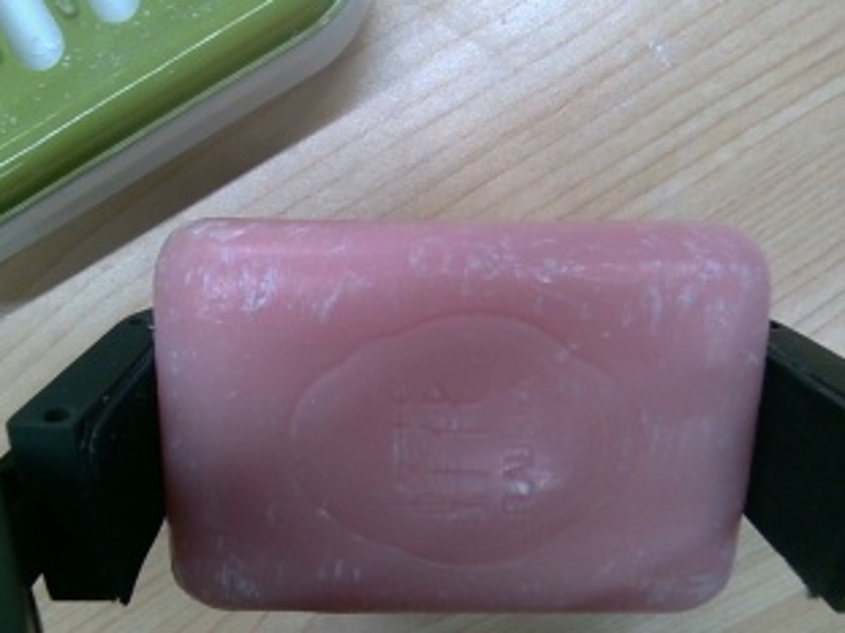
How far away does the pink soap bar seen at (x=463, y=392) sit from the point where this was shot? approximately 0.067 metres
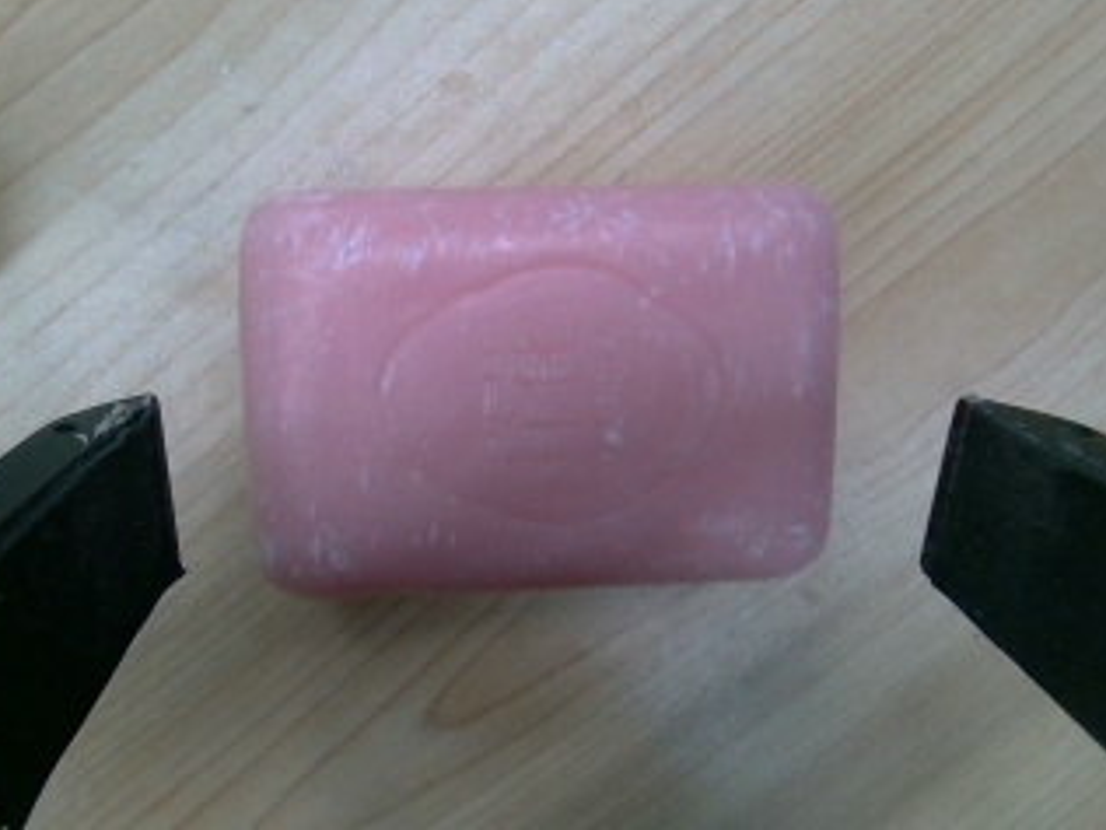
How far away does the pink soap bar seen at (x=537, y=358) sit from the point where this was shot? approximately 0.093 metres
